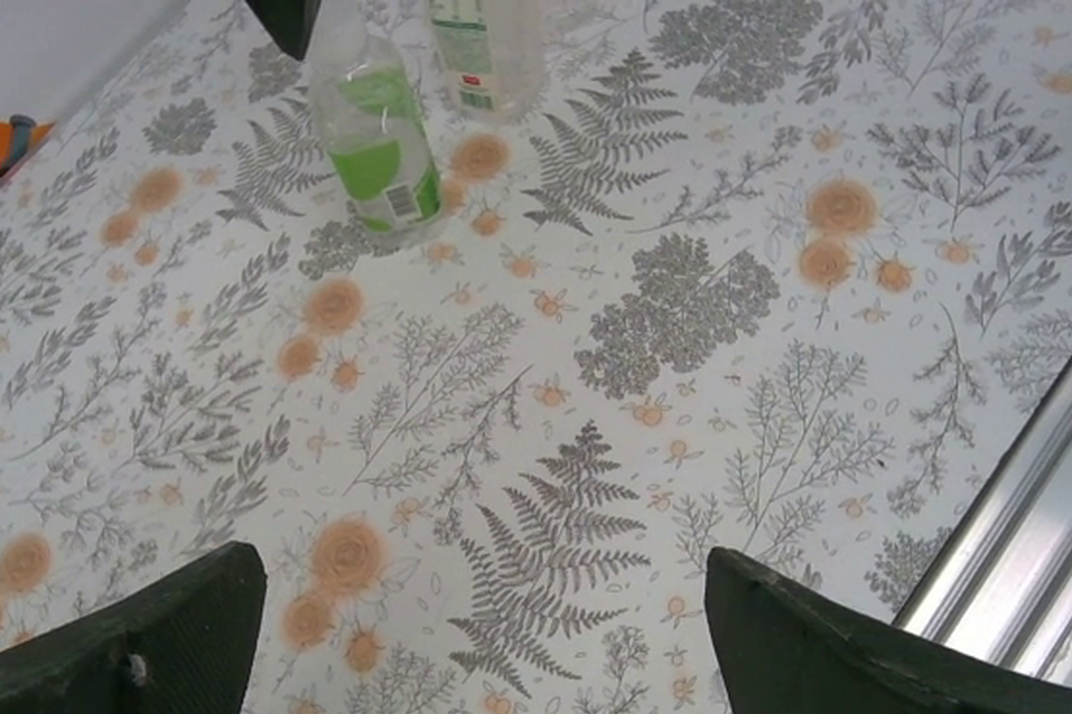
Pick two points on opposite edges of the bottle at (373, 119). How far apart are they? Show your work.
Physical size ≈ 5.7 cm
Endpoints: (320, 134), (418, 107)
Size in pixels = √((418 − 320)² + (134 − 107)²) = 102 px
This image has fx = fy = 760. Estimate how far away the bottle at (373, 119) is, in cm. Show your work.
Depth = focal length × physical size / size in pixels = 760 × 5.7 / 102 = 42.5 cm
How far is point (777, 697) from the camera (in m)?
0.109
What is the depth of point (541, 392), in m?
0.457
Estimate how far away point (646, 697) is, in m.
0.388
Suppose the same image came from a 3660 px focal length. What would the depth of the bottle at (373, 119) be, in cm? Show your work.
Depth = focal length × physical size / size in pixels = 3660 × 5.7 / 102 = 204.5 cm
